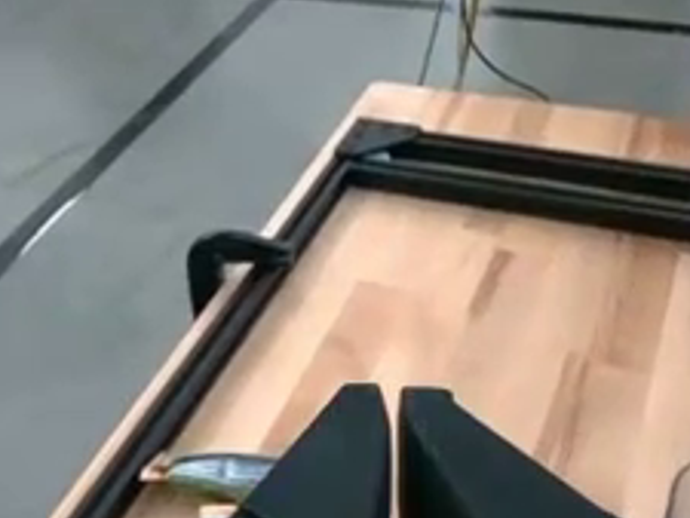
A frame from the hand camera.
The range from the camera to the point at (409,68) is 2.78 m.
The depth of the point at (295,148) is 2.48 m.
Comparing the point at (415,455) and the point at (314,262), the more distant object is the point at (314,262).
